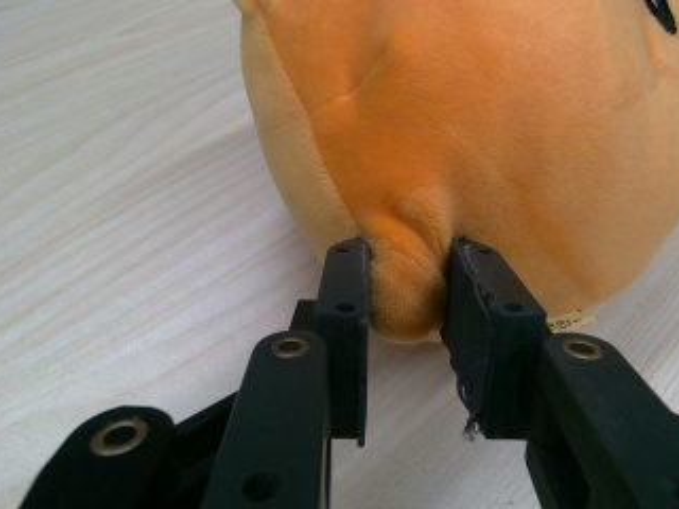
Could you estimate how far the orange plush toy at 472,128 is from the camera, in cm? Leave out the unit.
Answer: 10.6
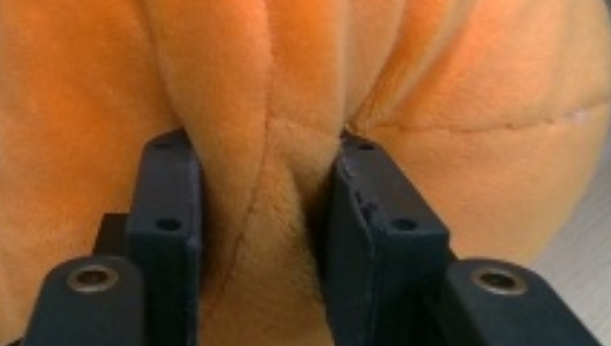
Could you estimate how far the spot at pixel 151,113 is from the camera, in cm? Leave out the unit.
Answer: 9.6
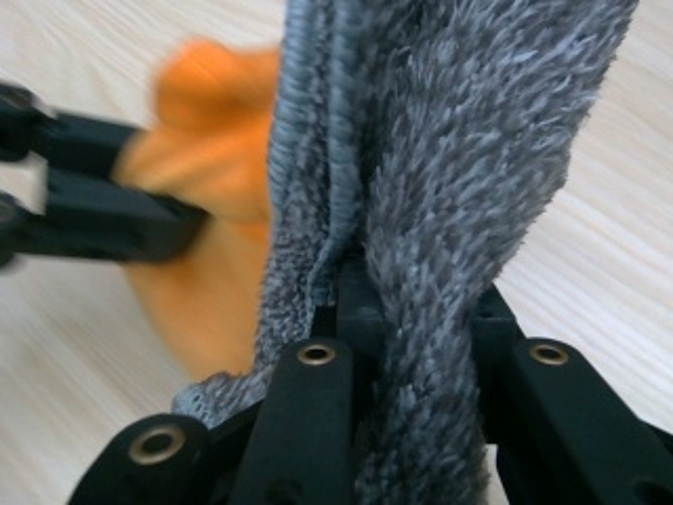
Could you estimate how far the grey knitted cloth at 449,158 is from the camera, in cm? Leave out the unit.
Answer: 7.4
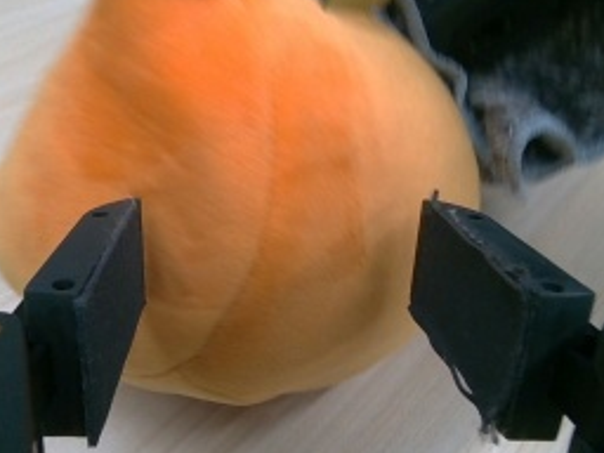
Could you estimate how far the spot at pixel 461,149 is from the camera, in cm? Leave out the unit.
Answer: 14.3
